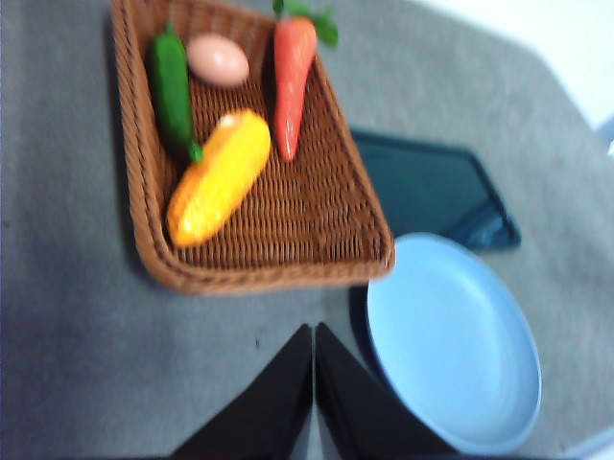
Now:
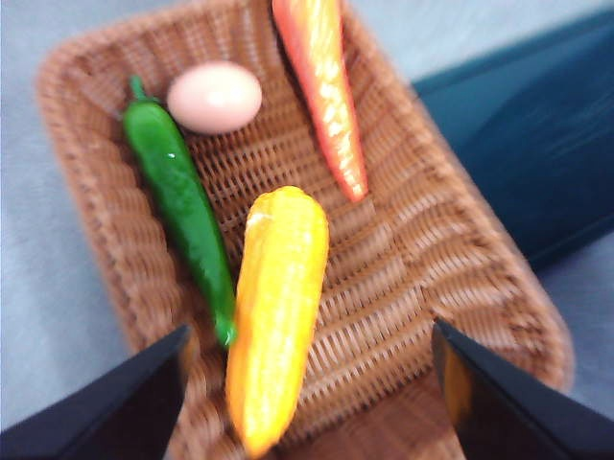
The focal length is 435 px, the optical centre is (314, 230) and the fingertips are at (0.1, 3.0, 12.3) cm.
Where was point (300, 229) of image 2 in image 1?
[255, 135]
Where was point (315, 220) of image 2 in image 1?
[265, 137]
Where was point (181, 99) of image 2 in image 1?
[198, 47]
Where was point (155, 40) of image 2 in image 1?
[195, 9]
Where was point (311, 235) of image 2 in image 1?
[260, 142]
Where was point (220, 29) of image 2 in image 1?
[234, 28]
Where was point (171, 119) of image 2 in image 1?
[185, 56]
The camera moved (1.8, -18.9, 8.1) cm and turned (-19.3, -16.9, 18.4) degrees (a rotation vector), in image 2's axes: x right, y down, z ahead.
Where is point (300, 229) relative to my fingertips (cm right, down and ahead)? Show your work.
Same point in image 1: (255, 135)
Lens distortion: small
With the camera's turn undone = (255, 135) rotated by (19.3, 16.9, -18.4) degrees = (327, -28)
Disparity in y = -28 - 229 = -257 px
Pixels from centre = -28 - 230 = -258 px
Depth = (focal length * move down - pixels from centre * move ahead) / disparity = (435 * (-18.9) - (-258) * 8.1) / (-257) = (-8221.5 - (-2089.8)) / (-257) = -6131.7 / (-257) = 23.9 cm
Right of the camera = (x - centre x) * depth / focal length = (300 - 314) * 23.9 / 435 = -0.8 cm
Down from the camera = (y - centre y) * depth / focal length = (229 - 230) * 23.9 / 435 = -0.1 cm
Offset = (right, down, depth) - fingertips = (-0.8, -0.1, 23.9) - (0.1, 3.0, 12.3) = (-0.9, -3.1, 11.6) cm
Between the fingers? no
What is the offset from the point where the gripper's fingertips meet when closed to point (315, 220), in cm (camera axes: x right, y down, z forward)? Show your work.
Same point in image 1: (265, 137)
Lens distortion: small
With the camera's turn undone = (265, 137) rotated by (19.3, 16.9, -18.4) degrees = (339, -31)
Disparity in y = -31 - 220 = -251 px
Pixels from centre = -31 - 230 = -261 px
Depth = (focal length * move down - pixels from centre * move ahead) / disparity = (435 * (-18.9) - (-261) * 8.1) / (-251) = (-8221.5 - (-2114.1)) / (-251) = -6107.4 / (-251) = 24.3 cm
Right of the camera = (x - centre x) * depth / focal length = (315 - 314) * 24.3 / 435 = 0.1 cm
Down from the camera = (y - centre y) * depth / focal length = (220 - 230) * 24.3 / 435 = -0.6 cm
Offset = (right, down, depth) - fingertips = (0.1, -0.6, 24.3) - (0.1, 3.0, 12.3) = (0.0, -3.6, 12.0) cm
Between the fingers? no
